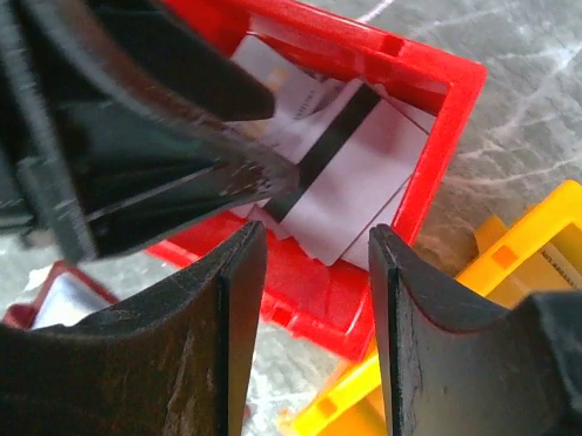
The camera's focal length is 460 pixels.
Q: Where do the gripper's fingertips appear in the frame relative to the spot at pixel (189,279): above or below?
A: Above.
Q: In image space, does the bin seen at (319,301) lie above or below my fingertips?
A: Below.
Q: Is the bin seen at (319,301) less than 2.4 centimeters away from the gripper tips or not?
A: Nope.
